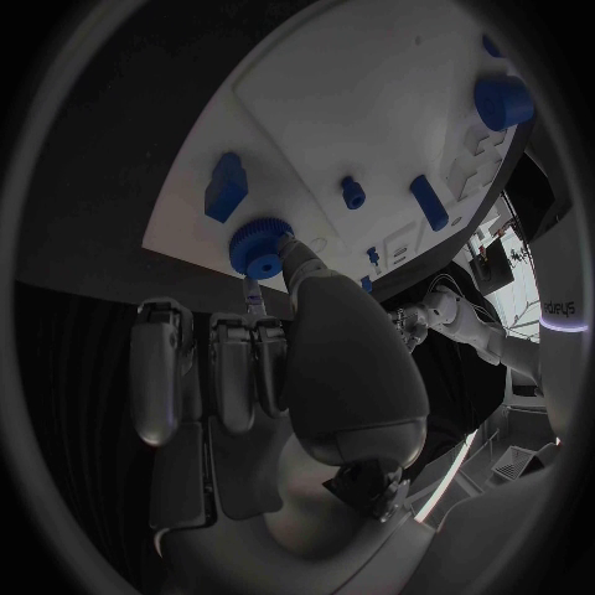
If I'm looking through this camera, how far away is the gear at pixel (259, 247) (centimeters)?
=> about 12.7 cm
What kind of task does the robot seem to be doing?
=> Handling parts on a board
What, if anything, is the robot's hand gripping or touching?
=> It is grasping a blue gear with its fingertips.
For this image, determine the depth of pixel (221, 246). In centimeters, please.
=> about 13.3 cm
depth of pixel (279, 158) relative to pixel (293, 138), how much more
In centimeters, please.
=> about 2.1 cm
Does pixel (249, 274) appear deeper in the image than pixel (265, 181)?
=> yes
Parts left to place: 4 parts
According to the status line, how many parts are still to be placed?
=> There are 4 parts left to place.
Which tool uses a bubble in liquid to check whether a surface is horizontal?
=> A spirit level
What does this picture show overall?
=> A robot hand reaches toward a pale board holding several blue parts, with another robot hand visible in the background.
